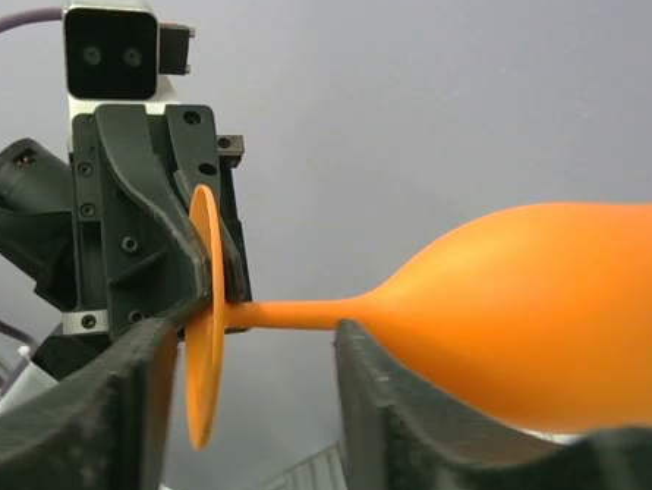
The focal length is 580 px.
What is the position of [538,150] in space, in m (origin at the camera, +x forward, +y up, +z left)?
(0.721, 0.114, -0.256)

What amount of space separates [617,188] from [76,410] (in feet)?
2.593

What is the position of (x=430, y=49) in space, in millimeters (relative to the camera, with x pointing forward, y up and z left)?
(656, 218, -115)

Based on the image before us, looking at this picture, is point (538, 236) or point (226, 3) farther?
point (226, 3)

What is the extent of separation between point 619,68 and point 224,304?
689 millimetres

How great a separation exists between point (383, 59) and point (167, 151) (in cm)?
46.8

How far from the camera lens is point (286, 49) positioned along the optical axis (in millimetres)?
631

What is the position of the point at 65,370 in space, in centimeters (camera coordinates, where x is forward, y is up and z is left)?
(34.4, -7.8, 16.3)

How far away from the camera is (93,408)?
8.4 centimetres

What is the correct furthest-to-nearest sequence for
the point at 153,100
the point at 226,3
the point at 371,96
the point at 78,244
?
1. the point at 371,96
2. the point at 226,3
3. the point at 153,100
4. the point at 78,244

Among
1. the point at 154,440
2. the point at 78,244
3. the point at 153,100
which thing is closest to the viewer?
the point at 154,440

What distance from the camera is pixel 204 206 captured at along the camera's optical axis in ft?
0.591

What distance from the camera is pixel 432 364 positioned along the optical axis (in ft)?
0.517

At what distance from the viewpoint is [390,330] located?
0.522 feet

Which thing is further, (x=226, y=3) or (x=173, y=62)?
(x=226, y=3)

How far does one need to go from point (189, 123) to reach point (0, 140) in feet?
1.620

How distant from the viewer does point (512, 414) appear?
16.1 centimetres

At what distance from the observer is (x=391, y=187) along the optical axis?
0.710 m

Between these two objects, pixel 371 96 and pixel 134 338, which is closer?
pixel 134 338

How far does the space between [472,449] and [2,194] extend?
290 mm

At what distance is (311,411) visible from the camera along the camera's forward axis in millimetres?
827

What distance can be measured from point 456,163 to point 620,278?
56.8cm

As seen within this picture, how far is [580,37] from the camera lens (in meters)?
0.678
